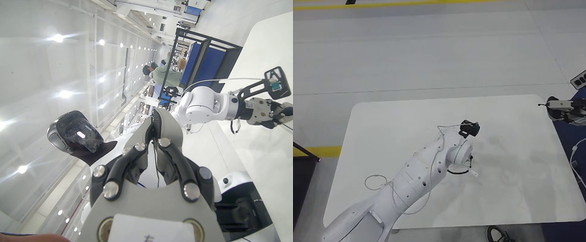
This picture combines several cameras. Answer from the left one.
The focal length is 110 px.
> Is the spot at pixel 57,11 nearer the camera than the spot at pixel 96,66 is?
1) No 2) Yes
2) Yes
> Straight-line distance, the spot at pixel 56,185 to the spot at pixel 59,145?
1) 7.12 m 2) 16.22 m 3) 4.71 m 4) 10.74 m
3) 4.71 m
> Is the spot at pixel 56,185 nearer to the camera than the spot at pixel 193,67, or the other way round?
1) the spot at pixel 193,67 2) the spot at pixel 56,185
1) the spot at pixel 193,67
> Measure how much further back the spot at pixel 229,178 is relative to the spot at pixel 59,145.
1) 0.30 m 2) 0.59 m 3) 1.15 m
1) 0.30 m
> How far does the camera sit from the spot at pixel 76,198?
1) 6.67 m 2) 11.19 m 3) 2.37 m 4) 3.97 m
4) 3.97 m
